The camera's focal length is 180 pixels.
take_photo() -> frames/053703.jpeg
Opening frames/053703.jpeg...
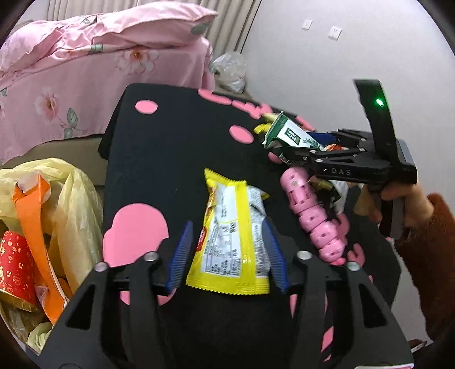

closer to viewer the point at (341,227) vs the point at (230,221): The point at (230,221).
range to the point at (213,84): 20.4 inches.
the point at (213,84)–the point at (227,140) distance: 14.5 inches.
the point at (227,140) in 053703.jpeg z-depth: 10.3 inches.
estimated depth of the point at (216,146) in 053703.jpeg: 9.5 inches.
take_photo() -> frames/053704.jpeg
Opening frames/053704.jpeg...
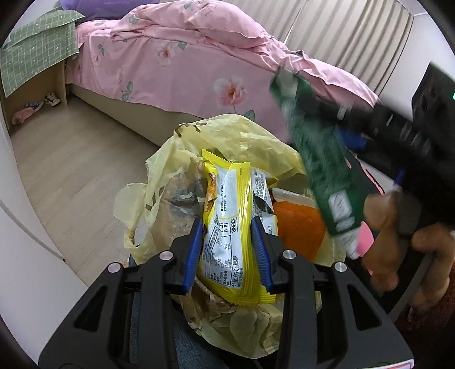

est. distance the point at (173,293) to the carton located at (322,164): 4.9 inches.
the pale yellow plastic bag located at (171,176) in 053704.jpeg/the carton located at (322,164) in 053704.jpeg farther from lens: The pale yellow plastic bag.
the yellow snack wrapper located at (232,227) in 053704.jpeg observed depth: 4.6 inches.
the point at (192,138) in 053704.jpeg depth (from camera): 7.2 inches.
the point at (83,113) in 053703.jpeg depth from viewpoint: 13.6 inches.
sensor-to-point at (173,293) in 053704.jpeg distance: 2.5 inches.
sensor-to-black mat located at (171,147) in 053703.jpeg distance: 8.2 inches.
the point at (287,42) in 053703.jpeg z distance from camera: 39.6 inches.
